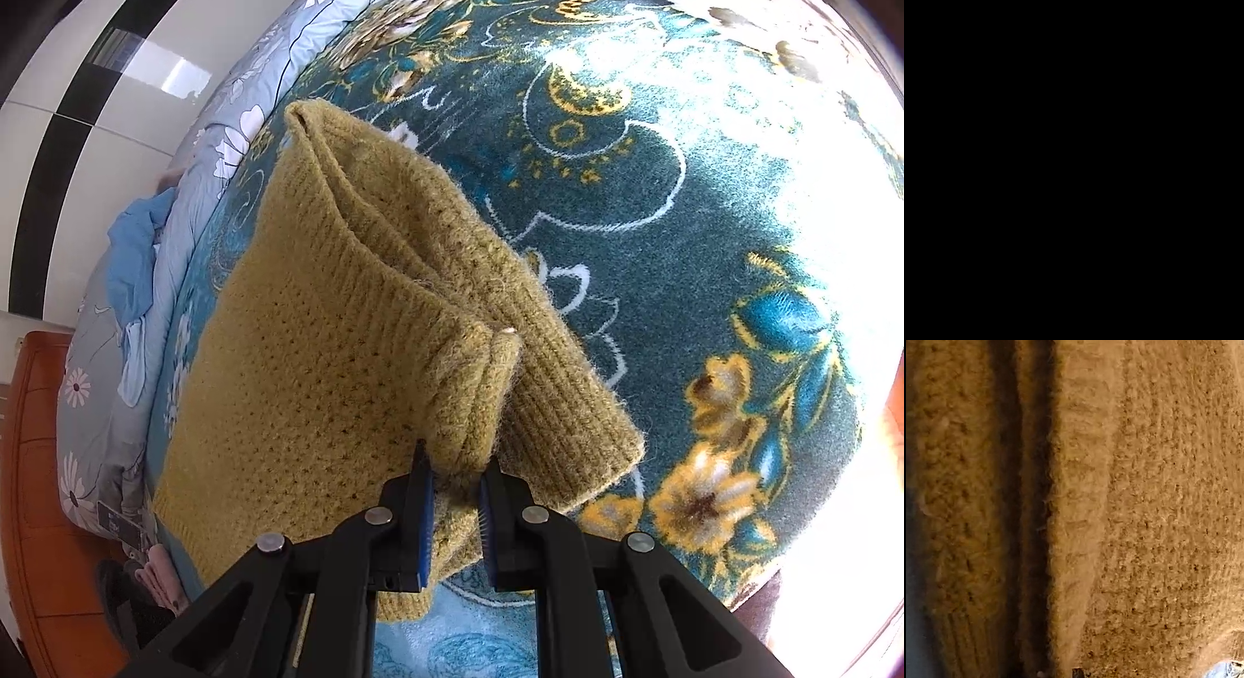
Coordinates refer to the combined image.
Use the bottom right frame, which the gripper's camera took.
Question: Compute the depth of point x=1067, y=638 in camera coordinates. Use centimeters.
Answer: 11.2 cm

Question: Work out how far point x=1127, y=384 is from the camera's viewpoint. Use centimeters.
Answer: 14.2 cm

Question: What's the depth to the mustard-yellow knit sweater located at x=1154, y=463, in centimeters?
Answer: 15.2 cm

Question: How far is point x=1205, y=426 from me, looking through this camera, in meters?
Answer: 0.183 m

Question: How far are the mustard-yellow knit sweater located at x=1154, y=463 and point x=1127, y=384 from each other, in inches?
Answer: 1.4 in

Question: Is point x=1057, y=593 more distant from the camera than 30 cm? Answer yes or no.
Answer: no

